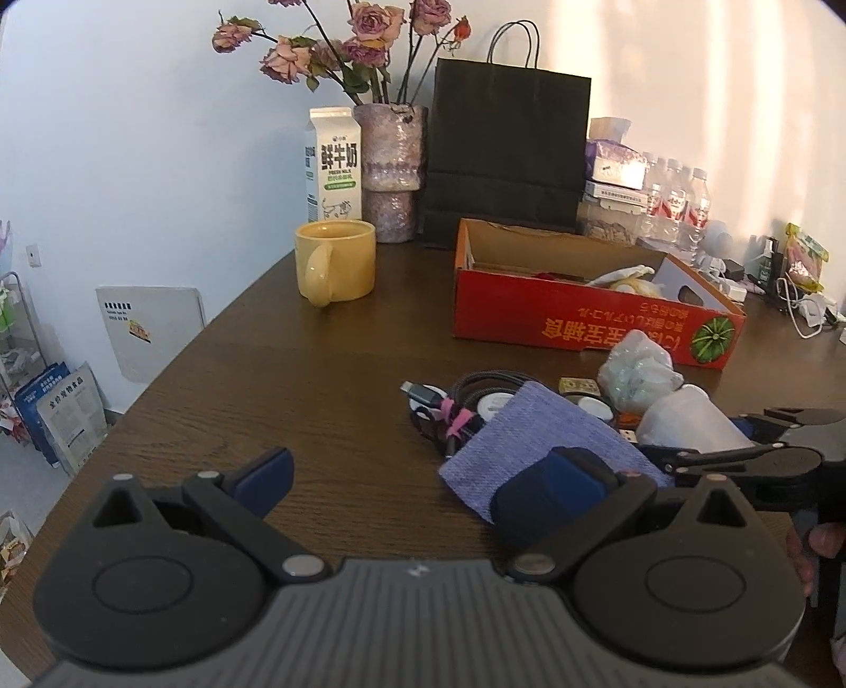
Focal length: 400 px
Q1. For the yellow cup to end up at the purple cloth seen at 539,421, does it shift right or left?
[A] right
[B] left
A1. A

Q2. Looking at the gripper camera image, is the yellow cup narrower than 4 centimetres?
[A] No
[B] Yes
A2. A

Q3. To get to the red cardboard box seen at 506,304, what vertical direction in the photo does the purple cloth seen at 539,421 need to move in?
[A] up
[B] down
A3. A

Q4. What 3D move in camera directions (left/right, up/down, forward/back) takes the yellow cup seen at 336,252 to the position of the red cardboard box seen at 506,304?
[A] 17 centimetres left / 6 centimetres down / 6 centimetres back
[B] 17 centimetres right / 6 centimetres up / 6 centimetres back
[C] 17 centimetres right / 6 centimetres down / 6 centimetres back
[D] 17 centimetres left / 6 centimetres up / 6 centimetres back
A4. C

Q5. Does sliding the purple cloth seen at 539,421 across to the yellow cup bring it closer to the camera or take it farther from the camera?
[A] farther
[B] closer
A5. A

